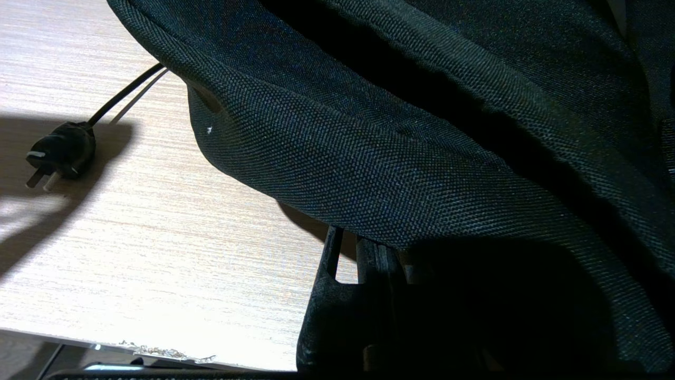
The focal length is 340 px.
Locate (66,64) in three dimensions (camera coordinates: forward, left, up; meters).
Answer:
(0.296, 0.236, 0.113)

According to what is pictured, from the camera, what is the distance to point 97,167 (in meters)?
0.25

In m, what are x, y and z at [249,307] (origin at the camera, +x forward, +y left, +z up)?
(0.205, 0.053, -0.068)

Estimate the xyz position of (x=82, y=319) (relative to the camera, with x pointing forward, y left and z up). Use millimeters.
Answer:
(200, 149, -73)

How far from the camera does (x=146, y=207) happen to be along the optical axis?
234mm

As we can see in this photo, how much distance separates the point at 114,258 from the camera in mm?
217

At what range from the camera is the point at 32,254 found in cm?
21.7

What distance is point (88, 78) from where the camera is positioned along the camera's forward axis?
289 mm

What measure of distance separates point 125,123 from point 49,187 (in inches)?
2.67

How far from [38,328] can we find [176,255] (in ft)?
0.27

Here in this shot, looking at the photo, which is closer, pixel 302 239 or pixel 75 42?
pixel 302 239

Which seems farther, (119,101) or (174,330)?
(119,101)

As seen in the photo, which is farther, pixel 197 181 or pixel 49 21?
pixel 49 21

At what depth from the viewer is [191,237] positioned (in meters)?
0.23

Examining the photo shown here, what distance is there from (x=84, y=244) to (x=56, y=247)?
0.02m

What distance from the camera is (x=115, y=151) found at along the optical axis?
0.838ft

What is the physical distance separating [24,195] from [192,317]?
153 mm

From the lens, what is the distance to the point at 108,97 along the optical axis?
28.0 cm

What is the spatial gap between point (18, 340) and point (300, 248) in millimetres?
169

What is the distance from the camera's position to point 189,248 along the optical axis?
0.727 feet

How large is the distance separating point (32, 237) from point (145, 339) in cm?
10.7
